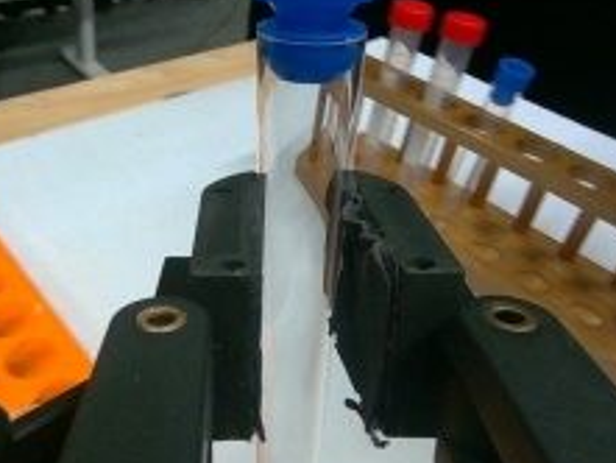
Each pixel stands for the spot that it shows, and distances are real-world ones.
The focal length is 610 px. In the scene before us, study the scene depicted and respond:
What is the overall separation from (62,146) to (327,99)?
0.376m

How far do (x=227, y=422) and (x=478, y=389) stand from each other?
3.7 cm

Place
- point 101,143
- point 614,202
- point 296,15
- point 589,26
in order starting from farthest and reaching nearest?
point 589,26
point 101,143
point 614,202
point 296,15

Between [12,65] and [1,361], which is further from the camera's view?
[12,65]

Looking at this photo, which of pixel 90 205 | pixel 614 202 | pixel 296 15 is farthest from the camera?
pixel 90 205

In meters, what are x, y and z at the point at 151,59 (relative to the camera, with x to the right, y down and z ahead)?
(-0.516, -0.566, 1.935)

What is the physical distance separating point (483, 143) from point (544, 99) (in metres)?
0.803

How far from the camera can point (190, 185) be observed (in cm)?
39.1

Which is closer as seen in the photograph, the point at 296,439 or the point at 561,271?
the point at 296,439

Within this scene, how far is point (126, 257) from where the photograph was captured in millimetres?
327

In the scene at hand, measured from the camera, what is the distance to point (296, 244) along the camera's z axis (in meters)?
0.081

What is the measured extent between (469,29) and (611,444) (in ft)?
0.974

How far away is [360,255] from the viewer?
0.279 feet

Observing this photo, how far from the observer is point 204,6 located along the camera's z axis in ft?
7.851

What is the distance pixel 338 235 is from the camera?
0.272ft

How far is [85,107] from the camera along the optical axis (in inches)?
19.10

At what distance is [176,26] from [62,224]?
201.6 centimetres

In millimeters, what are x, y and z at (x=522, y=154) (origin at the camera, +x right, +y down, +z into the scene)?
(105, -38, 310)

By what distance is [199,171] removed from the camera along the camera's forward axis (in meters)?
0.404

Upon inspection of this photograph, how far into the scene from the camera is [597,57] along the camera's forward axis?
0.953m

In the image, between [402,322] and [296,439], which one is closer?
[402,322]

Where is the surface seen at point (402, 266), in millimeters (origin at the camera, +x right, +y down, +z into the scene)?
(11, 4, 75)
